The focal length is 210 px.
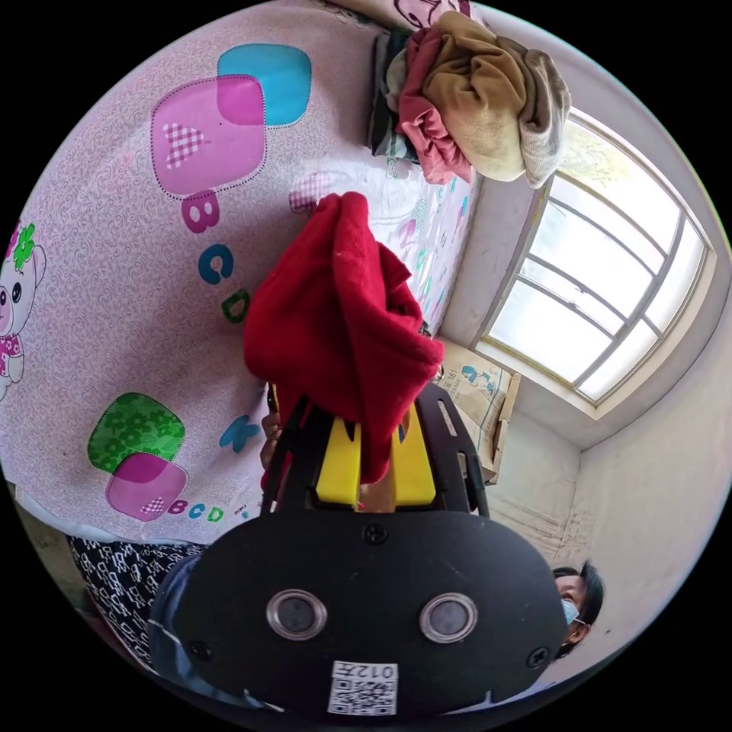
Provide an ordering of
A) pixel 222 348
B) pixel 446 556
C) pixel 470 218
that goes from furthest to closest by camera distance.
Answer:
pixel 470 218
pixel 222 348
pixel 446 556

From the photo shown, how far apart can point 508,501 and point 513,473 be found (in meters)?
0.34

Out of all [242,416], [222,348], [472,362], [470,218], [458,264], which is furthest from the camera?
[472,362]

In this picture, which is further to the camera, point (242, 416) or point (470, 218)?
point (470, 218)

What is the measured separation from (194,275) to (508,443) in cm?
299.8

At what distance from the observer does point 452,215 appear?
0.91 meters

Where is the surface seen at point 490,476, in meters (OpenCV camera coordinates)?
(0.990, 0.846, 1.462)

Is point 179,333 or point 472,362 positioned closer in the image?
point 179,333

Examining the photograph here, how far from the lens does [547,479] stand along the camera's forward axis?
193.1cm

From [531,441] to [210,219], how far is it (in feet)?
10.88

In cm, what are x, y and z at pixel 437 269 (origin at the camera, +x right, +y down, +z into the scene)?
(39.5, -59.5, 112.8)

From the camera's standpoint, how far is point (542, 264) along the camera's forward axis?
145.3 centimetres

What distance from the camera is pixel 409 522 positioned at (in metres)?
0.05

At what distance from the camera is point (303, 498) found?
0.06m

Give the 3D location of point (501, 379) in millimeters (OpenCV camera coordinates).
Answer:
(1432, 77, 2068)

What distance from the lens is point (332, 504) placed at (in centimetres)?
6.3

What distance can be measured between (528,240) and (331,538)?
2.21 m

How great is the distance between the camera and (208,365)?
248 millimetres

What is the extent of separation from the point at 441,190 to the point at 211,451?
3.484 ft

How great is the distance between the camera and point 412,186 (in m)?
0.46

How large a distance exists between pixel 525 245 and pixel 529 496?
2.67 metres

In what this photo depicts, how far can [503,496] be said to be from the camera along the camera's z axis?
1.92 m

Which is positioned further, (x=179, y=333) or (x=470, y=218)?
(x=470, y=218)
